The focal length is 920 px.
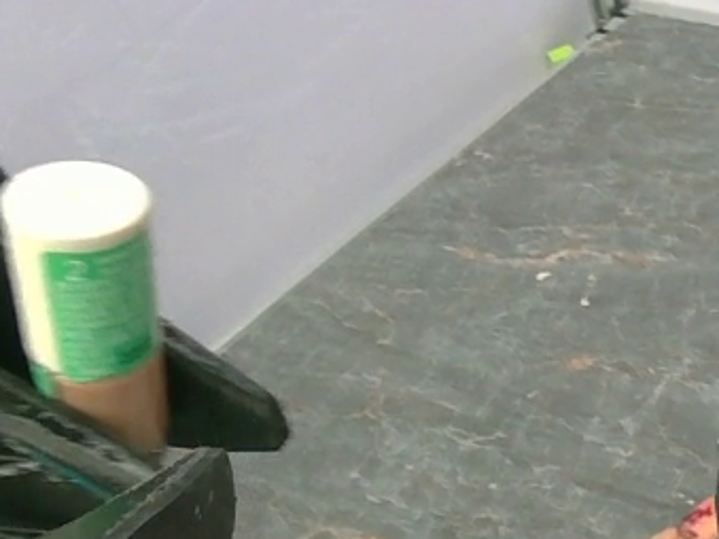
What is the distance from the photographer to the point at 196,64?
0.760 metres

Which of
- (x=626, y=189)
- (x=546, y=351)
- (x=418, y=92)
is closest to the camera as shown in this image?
(x=546, y=351)

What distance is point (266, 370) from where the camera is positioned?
718 millimetres

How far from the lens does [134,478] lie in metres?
0.177

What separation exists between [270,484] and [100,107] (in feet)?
1.028

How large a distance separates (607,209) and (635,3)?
0.324 m

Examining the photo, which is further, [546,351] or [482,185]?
[482,185]

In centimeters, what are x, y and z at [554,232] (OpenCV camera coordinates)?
(15.0, -2.8, 69.6)

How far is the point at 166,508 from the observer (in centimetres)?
12.0

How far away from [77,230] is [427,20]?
74.7cm

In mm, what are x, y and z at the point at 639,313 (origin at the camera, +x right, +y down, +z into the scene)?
(188, 29, 598)

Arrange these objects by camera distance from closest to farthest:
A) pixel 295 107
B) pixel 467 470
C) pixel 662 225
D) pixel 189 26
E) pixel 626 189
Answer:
pixel 467 470, pixel 662 225, pixel 626 189, pixel 189 26, pixel 295 107

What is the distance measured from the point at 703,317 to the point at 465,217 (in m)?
0.240

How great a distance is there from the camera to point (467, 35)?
892 mm

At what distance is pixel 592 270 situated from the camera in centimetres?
65.0

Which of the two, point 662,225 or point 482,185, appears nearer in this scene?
point 662,225

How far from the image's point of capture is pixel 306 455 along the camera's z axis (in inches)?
24.91

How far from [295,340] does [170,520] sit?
610 mm

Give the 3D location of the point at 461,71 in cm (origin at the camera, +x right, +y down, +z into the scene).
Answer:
(10.1, -19.0, 90.2)

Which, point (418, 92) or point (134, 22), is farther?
point (418, 92)

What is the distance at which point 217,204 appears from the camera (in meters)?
0.810

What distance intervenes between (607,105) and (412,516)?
1.386 feet

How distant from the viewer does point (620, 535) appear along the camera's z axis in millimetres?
483
